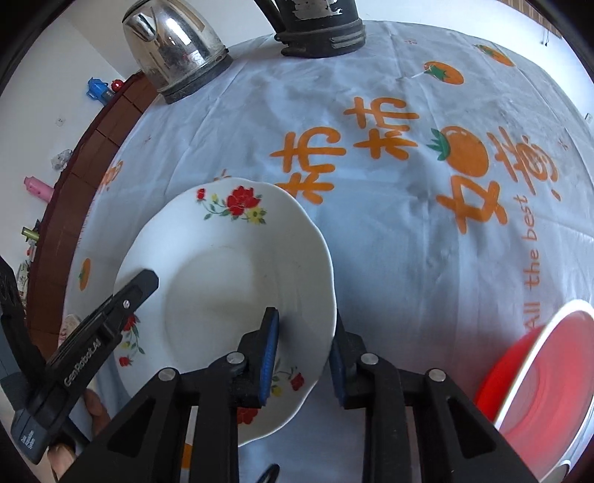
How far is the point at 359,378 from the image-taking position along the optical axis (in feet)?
0.236

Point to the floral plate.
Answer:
(237, 282)

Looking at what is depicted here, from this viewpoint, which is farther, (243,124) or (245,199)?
(243,124)

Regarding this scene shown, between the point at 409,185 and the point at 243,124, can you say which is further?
the point at 243,124

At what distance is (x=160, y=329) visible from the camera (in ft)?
0.512

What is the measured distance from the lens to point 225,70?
29.6 cm

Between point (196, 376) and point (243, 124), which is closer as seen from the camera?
point (196, 376)

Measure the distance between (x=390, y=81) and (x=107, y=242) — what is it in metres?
0.406

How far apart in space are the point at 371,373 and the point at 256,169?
171mm

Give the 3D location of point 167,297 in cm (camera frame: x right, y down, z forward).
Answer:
(-10.6, 3.4, 16.0)

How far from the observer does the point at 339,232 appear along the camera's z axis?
14.4 centimetres

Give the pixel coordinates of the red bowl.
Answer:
(550,375)

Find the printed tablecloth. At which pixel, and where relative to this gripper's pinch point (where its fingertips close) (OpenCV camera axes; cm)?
(390, 208), offset (5.8, -6.7, 1.0)

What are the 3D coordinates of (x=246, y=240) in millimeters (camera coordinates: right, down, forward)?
(-35, -10, 148)

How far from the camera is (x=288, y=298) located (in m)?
0.126

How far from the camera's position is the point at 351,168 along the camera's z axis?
156 millimetres

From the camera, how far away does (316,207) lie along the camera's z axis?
154mm

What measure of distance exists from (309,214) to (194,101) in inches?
12.17

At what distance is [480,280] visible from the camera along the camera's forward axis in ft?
0.356

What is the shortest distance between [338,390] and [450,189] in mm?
145
